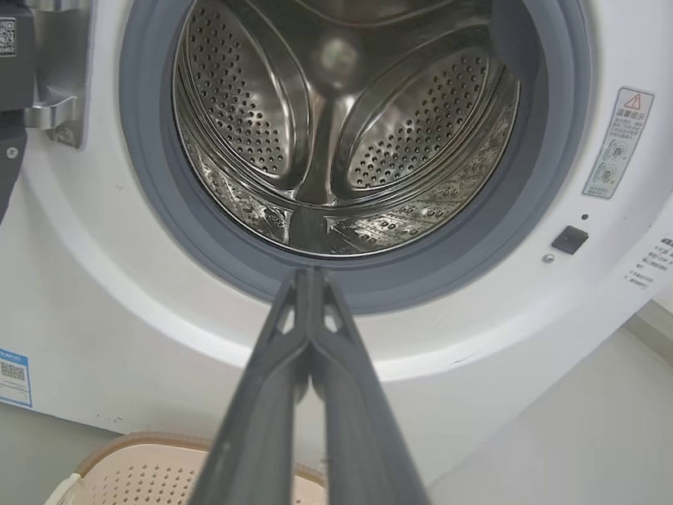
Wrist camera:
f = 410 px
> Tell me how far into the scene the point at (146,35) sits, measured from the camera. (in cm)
The camera is 26.6 cm from the point at (146,35).
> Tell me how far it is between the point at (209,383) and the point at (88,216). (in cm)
Estimated: 21.4 cm.
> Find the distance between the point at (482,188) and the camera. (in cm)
It's 38.8 cm away.
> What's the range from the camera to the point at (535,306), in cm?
39.1 cm, roughly.
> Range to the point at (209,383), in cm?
It's about 44.0 cm away.
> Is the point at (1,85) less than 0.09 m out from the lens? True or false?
False.
